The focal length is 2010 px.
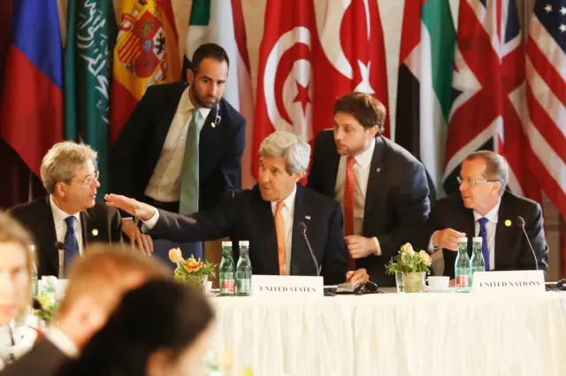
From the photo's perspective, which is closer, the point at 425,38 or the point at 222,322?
the point at 222,322

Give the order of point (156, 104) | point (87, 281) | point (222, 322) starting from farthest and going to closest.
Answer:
point (156, 104)
point (222, 322)
point (87, 281)

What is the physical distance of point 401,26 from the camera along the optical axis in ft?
42.4

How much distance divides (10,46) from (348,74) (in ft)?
6.71

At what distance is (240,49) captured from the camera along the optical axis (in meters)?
12.6

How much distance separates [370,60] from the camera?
1234 centimetres

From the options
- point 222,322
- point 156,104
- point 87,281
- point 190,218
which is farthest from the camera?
point 156,104

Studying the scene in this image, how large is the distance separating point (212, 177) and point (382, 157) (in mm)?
1402

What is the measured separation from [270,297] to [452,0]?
550 centimetres

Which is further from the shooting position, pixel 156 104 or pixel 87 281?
pixel 156 104

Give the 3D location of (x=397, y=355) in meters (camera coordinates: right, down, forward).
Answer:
(0.45, 0.66, 7.88)

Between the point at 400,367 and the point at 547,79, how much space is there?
15.4ft

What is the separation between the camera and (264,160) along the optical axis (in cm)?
916

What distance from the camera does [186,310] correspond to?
236cm

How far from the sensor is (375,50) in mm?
12500

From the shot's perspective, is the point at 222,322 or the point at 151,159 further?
the point at 151,159

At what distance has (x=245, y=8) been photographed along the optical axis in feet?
42.8

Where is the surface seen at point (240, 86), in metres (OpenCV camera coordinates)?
(-0.26, -0.64, 12.61)

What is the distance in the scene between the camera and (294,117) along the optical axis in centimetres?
1241

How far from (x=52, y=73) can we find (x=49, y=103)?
18 centimetres

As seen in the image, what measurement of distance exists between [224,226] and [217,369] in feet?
20.2

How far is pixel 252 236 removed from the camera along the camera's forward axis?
917cm

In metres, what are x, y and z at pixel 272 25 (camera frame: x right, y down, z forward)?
(-0.06, -1.00, 12.30)
